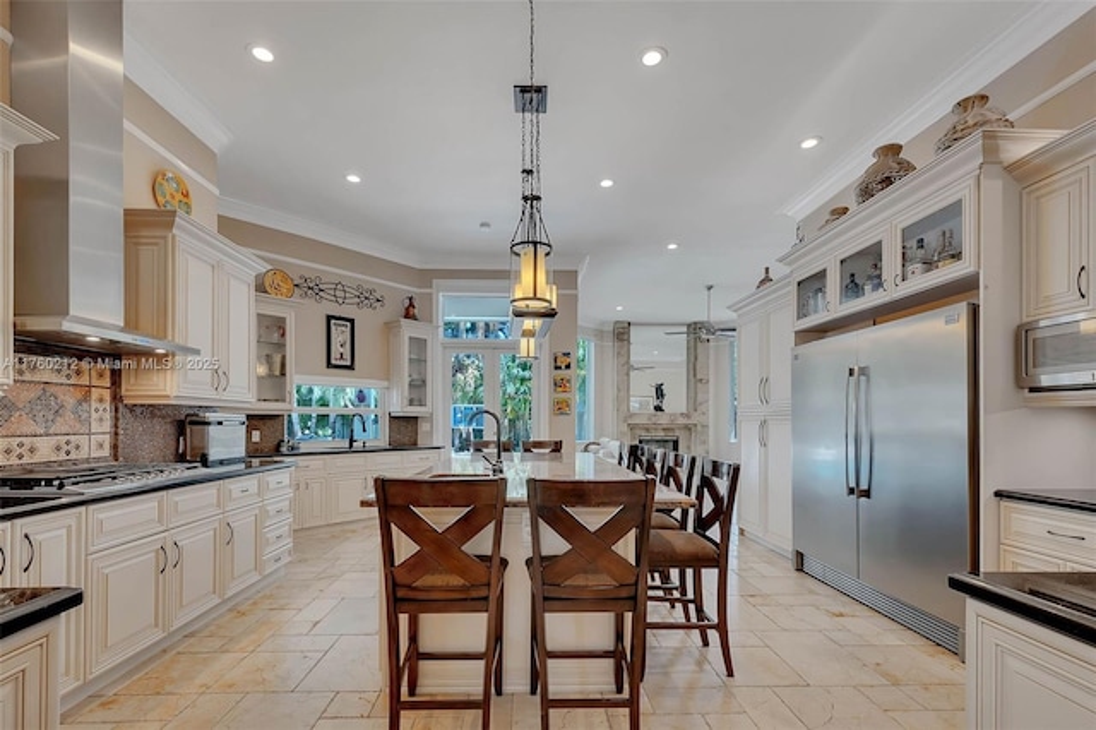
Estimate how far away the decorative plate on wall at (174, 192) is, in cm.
342.2
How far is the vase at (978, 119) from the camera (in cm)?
272.1
